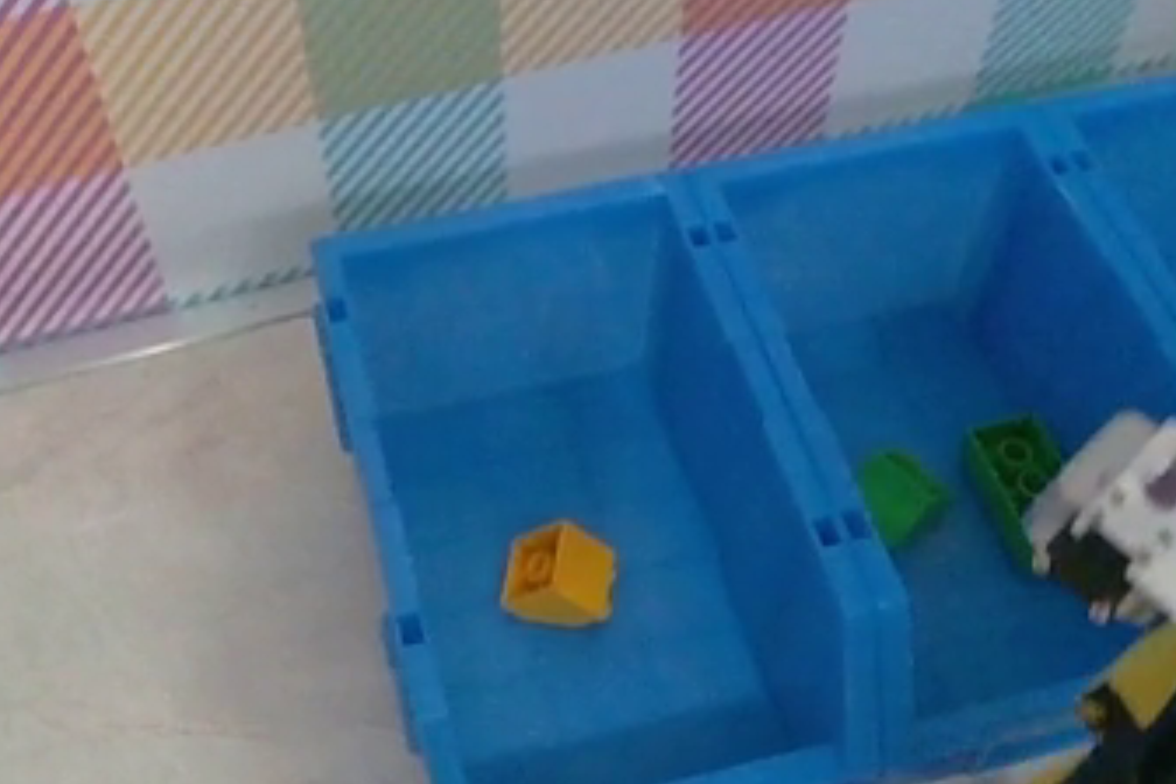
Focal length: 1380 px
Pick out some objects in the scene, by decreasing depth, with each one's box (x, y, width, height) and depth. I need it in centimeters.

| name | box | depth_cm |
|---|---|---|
| green toy brick | [858, 452, 90, 98] | 57.6 |
| yellow toy brick | [500, 522, 116, 104] | 54.3 |

